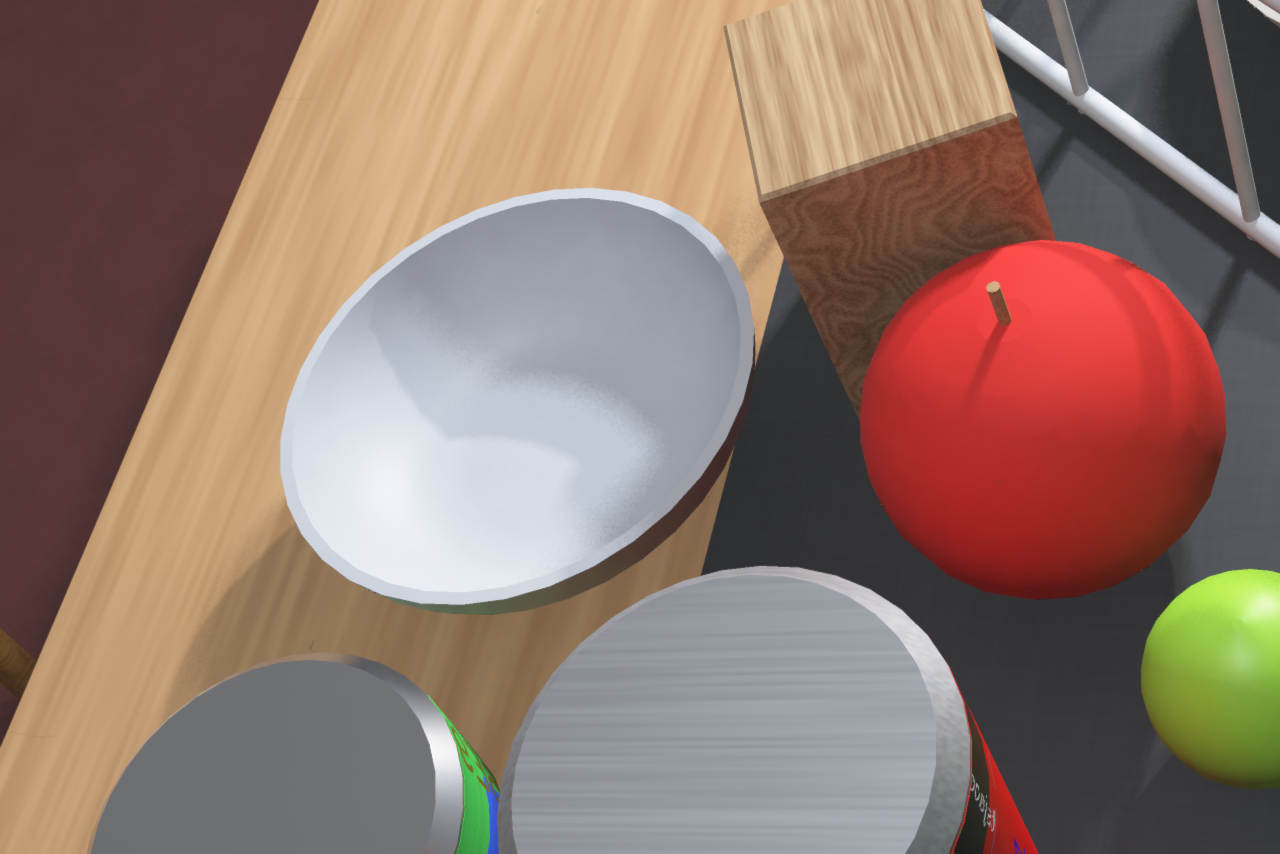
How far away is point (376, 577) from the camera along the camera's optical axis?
1.586 feet

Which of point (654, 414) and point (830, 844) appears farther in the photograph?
point (654, 414)

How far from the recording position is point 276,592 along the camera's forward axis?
1.756 ft

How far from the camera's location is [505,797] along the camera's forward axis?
0.348 metres

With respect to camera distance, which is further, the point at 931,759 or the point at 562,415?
the point at 562,415

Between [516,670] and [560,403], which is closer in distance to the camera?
[516,670]

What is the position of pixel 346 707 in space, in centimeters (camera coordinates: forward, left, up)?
(46.4, 6.0, -5.7)

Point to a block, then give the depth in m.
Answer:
(880, 154), 0.438 m

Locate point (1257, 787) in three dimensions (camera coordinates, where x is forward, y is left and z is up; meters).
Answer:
(0.408, -0.111, -0.065)

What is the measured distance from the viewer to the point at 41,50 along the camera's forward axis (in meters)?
2.124

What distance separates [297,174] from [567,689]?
0.300m

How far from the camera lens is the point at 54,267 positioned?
1.934 metres

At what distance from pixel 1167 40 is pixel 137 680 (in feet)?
0.939

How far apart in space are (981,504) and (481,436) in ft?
0.500

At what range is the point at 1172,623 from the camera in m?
0.409

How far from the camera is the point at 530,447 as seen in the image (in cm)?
52.7

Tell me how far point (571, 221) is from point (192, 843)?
170 millimetres

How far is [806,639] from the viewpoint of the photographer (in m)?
0.344
